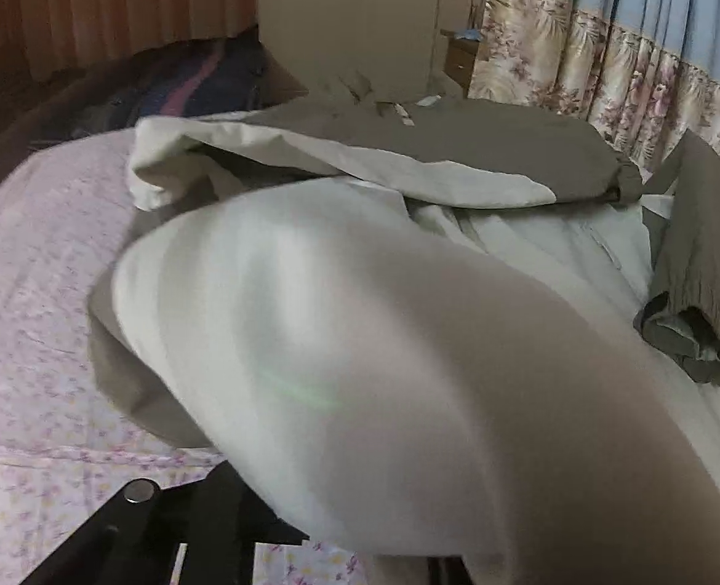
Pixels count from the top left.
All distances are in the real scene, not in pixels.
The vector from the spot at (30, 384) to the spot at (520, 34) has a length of 28.6in.
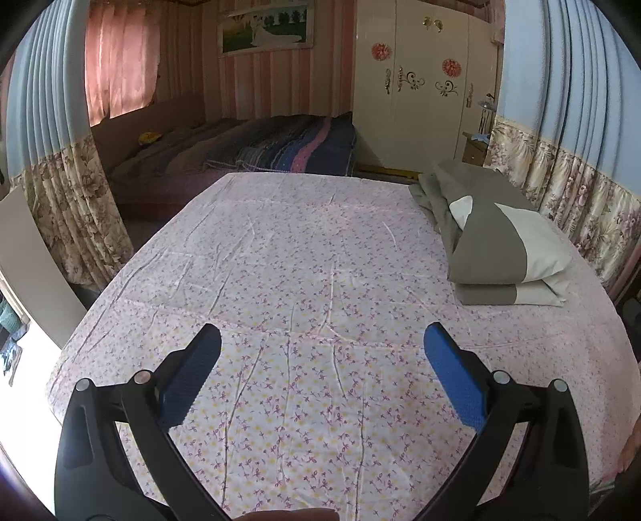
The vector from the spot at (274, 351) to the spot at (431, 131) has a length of 108.7in.
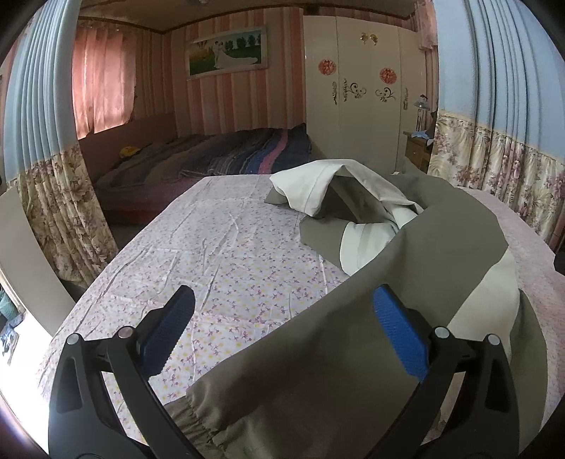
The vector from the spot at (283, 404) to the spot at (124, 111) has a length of 127.5in.
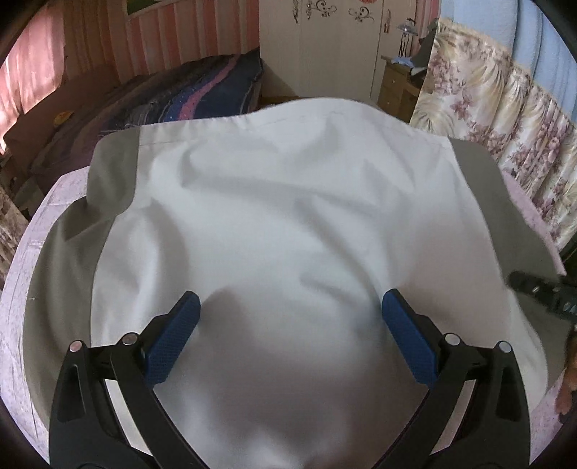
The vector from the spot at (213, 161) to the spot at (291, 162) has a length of 2.8in.
